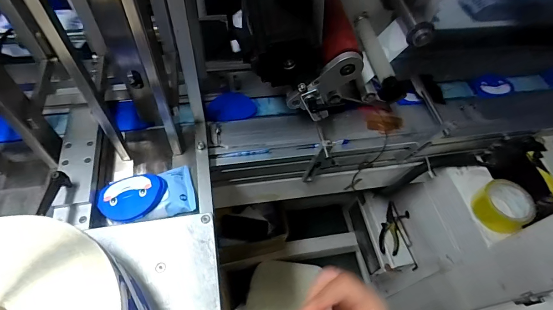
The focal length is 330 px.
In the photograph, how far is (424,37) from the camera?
0.51 metres

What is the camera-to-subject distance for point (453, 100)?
70.1 cm

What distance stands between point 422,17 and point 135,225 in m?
0.53

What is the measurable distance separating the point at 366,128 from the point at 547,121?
532 millimetres

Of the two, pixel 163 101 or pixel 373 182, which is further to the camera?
pixel 373 182

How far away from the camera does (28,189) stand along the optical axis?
53.3 cm

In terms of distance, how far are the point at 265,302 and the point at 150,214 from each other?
725mm

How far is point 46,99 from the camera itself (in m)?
0.52

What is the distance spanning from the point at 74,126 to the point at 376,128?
0.54 m

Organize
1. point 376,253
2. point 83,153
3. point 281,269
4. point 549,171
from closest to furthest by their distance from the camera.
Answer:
point 83,153 < point 549,171 < point 376,253 < point 281,269

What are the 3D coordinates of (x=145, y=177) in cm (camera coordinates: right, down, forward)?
(-20.4, 3.6, 51.1)

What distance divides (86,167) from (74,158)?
2.7 cm

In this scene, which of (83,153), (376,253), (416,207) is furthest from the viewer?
(376,253)

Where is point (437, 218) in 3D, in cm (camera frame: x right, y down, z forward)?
(39.1, 15.4, 79.4)

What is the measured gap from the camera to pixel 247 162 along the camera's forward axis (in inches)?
23.87

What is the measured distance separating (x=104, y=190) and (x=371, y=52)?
490 mm

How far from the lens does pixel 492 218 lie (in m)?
0.65

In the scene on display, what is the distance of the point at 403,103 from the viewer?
2.272 ft

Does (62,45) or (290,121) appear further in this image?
(290,121)

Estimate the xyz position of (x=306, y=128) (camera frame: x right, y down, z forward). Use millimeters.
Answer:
(60, -53, 651)

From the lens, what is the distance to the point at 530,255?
53.0 cm

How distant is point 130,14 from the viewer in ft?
1.15

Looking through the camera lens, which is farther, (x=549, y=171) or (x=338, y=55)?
(x=549, y=171)
